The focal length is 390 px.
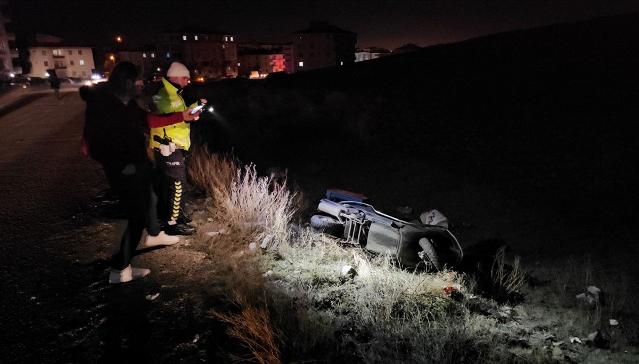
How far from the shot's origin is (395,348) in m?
2.76

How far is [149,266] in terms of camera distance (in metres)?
3.67

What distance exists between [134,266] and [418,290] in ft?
8.53

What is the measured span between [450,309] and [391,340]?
34.1 inches

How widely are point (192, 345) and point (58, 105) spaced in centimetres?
1687

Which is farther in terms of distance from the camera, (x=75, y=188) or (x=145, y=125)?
(x=75, y=188)

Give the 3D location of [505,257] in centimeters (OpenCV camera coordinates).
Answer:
(264, 107, 559)

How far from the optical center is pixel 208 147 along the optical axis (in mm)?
10070

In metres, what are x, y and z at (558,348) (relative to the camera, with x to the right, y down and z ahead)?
(1.97, 1.37, 3.25)

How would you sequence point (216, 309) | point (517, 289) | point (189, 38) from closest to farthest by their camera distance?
1. point (216, 309)
2. point (517, 289)
3. point (189, 38)

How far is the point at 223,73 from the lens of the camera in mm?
71438

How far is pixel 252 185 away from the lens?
4.86 meters

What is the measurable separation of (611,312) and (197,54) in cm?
7219

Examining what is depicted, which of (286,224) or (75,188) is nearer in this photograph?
(286,224)

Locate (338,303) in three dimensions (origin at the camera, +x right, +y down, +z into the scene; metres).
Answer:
(0.16, 1.01, 3.29)

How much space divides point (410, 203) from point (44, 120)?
11.3 m

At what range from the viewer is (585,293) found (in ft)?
14.0

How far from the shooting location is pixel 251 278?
348 cm

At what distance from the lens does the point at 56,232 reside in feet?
13.9

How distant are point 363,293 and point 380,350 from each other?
0.67 m

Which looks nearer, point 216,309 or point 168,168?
point 216,309

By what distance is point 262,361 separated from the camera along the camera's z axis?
8.04 ft

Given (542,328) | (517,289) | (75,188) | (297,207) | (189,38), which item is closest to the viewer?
(542,328)
